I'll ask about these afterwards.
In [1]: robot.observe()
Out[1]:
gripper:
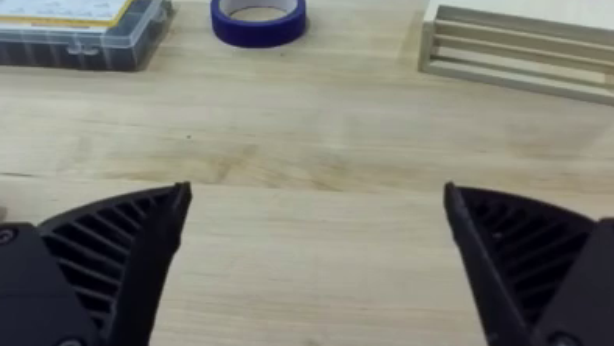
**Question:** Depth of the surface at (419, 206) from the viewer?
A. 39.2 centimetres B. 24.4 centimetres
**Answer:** A

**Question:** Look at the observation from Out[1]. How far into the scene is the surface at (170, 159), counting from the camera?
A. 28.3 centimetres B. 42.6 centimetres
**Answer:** B

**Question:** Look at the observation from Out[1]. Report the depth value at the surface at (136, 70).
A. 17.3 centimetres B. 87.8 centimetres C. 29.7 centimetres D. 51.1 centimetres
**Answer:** D

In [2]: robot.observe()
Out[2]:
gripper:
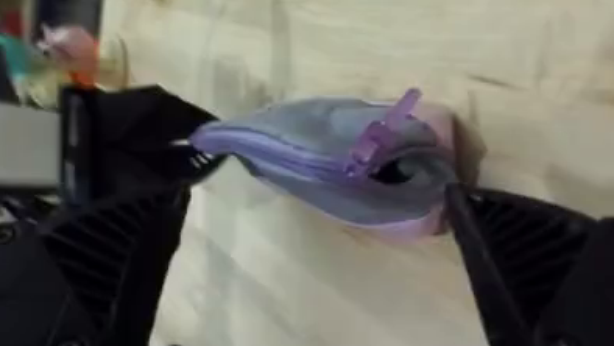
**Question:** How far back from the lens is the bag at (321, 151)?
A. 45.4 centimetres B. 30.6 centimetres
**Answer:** B

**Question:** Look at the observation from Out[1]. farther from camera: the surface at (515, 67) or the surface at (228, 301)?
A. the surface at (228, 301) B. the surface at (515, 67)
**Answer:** B

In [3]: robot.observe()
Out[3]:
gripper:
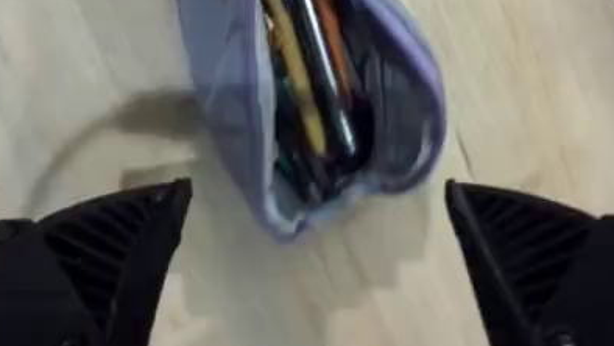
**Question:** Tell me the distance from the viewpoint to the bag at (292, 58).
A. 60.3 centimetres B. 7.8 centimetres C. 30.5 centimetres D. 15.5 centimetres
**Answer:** C

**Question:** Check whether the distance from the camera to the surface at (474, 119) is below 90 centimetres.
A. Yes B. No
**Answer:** A

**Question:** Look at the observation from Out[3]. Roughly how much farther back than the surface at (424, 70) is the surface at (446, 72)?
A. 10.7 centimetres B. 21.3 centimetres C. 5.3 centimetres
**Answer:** A

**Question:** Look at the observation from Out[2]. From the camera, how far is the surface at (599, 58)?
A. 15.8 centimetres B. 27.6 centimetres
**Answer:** B

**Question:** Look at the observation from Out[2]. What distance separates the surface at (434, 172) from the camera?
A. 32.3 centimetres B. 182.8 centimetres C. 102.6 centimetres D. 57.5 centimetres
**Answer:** A

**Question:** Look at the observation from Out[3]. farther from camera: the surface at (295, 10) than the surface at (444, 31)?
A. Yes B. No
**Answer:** B

